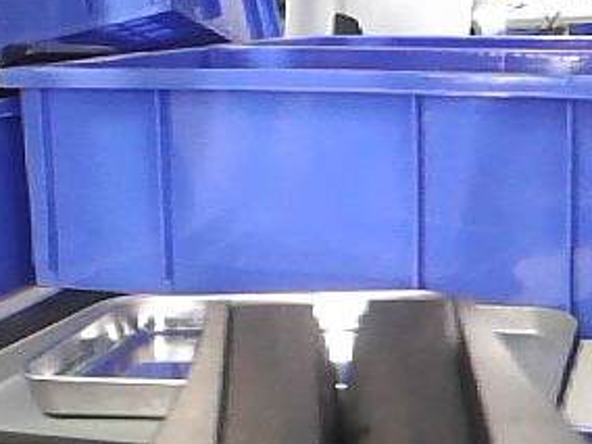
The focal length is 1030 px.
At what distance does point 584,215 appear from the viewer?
660 millimetres

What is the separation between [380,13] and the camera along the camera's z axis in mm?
1955

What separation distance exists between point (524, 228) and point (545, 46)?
35.2cm

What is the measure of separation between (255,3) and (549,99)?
2.327 feet

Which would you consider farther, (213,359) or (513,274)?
(513,274)

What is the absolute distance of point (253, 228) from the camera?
0.75 meters

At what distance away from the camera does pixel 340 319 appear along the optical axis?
65.2 centimetres

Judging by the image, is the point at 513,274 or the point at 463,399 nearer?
the point at 463,399

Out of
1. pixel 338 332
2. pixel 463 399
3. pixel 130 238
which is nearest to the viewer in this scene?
pixel 463 399

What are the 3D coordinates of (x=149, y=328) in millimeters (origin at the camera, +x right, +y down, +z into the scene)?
(-102, 73, 739)

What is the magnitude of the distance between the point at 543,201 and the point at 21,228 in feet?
1.37

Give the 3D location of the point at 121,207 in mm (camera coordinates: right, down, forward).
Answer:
(-131, -12, 787)

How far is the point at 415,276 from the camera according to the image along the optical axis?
2.335 feet

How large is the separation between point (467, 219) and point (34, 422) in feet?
0.98

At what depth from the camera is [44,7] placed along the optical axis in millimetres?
1059

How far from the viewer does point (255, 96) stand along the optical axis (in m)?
0.72

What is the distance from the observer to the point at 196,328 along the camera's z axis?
0.72 meters

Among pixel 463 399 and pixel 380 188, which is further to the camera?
pixel 380 188

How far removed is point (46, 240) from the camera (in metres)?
0.81

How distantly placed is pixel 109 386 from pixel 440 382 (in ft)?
1.63

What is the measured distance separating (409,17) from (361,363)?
1.90 m

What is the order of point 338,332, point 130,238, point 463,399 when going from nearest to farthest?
point 463,399 → point 338,332 → point 130,238

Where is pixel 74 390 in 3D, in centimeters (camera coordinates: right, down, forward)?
(-12.2, 9.2, 58.9)
